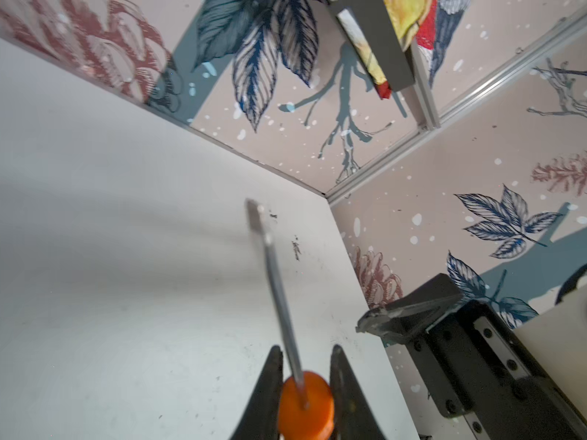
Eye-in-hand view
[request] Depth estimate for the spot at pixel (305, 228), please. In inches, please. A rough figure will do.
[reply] Around 26 inches
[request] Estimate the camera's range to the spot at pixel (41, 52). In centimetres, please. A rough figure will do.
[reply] Around 36 centimetres
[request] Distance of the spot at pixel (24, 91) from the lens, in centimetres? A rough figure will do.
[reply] Around 30 centimetres
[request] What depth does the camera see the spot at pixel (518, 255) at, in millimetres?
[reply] Around 589 millimetres
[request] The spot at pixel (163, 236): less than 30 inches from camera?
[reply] Yes
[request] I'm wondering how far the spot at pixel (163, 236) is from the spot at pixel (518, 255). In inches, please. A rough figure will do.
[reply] Around 31 inches
